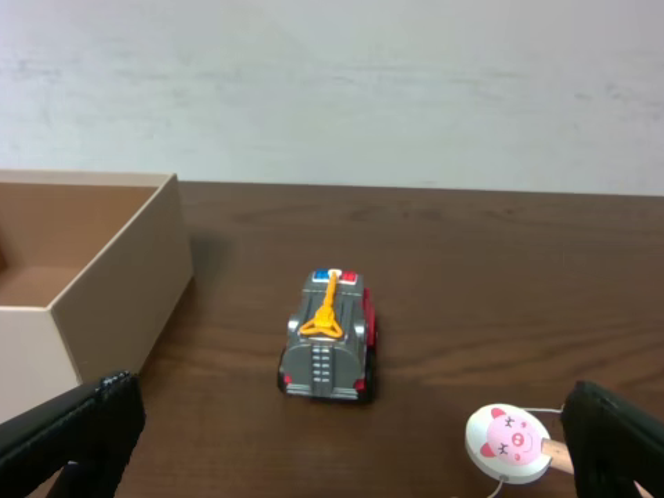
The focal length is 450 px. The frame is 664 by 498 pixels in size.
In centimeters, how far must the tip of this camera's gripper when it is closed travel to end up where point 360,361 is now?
19.0

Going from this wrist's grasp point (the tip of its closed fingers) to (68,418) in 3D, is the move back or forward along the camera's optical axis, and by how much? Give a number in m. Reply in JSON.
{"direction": "back", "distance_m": 0.019}

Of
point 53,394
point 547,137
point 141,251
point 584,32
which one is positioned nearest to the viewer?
point 53,394

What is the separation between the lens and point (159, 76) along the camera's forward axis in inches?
21.92

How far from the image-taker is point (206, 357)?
1.124ft

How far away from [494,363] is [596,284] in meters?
0.166

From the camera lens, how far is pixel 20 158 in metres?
0.627

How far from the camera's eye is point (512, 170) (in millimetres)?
600

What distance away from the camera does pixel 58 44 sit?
542 mm

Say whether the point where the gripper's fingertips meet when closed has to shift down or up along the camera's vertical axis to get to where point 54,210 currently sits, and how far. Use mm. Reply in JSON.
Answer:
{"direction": "up", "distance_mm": 69}

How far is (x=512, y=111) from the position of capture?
560 mm

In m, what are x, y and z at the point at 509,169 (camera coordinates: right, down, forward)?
(0.242, -0.108, 0.599)

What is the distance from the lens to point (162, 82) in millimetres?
560

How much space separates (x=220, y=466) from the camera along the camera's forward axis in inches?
10.42

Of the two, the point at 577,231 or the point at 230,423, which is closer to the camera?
the point at 230,423

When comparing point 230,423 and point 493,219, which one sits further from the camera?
point 493,219

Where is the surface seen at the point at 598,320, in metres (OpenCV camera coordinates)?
(0.229, 0.061, 0.375)

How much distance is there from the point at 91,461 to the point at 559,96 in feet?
2.014

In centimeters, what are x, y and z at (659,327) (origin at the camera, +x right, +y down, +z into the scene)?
(27.6, 6.6, 36.5)

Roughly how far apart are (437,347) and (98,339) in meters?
0.237

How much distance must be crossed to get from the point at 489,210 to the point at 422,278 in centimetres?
18.5

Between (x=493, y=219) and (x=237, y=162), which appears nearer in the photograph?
(x=493, y=219)

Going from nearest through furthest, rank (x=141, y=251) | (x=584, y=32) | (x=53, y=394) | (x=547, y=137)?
(x=53, y=394) → (x=141, y=251) → (x=584, y=32) → (x=547, y=137)

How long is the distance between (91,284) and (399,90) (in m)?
0.425

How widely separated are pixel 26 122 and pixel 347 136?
0.421 meters

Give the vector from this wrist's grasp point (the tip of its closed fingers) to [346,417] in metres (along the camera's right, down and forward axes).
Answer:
(0.006, 0.076, 0.199)

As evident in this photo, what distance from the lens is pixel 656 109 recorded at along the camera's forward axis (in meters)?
0.548
